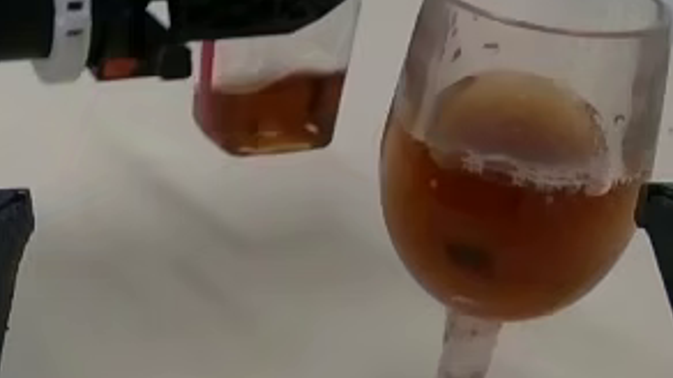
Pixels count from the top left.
**Question:** What's the actual width across the drink located at column 505, row 206? Roughly is fine.
**Answer:** 2 inches

**Question:** Estimate how far from the lens the drink located at column 505, row 206 is. Roughly is fine.
**Answer:** 9 inches

